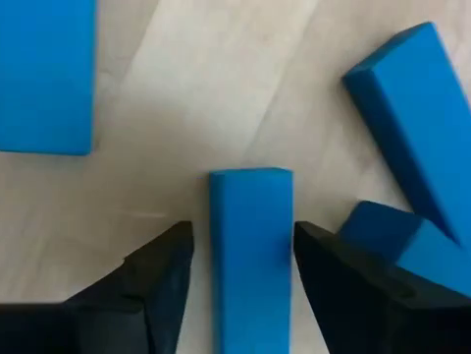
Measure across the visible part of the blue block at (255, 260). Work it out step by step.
Real size ≈ 2.4 cm
Edge pixels: (212, 260), (290, 260)
Size in the image = 290 − 212 = 78 px
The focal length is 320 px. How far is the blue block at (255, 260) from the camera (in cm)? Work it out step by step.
Depth = focal length × real size / size in the image = 320 × 2.4 / 78 = 9.8 cm
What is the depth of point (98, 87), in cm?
8.8
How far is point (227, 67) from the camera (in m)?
0.09
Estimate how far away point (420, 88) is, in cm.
10.1
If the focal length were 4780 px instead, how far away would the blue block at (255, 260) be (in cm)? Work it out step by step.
Depth = focal length × real size / size in the image = 4780 × 2.4 / 78 = 147.1 cm
